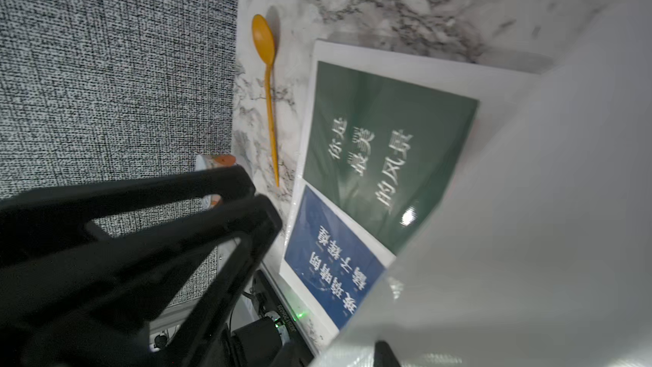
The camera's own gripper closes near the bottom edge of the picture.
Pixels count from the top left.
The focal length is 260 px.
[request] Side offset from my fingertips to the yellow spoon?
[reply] 0.087 m to the left.
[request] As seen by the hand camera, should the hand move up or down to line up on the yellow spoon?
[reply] Up.
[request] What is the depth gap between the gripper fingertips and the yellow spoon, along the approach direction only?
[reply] 0.277 m.
